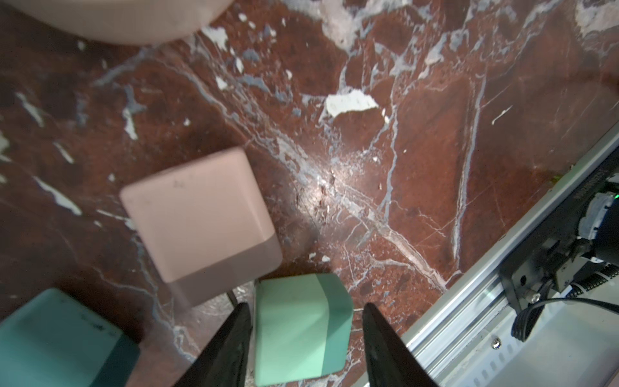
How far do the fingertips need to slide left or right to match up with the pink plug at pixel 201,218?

3.5 centimetres to the left, approximately.

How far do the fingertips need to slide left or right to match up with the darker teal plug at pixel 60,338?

8.6 centimetres to the left, approximately.

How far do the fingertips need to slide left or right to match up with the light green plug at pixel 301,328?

0.2 centimetres to the left, approximately.

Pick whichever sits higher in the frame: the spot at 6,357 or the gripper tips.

In the frame, the gripper tips appear higher than the spot at 6,357.

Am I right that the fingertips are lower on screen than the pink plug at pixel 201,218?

Yes.

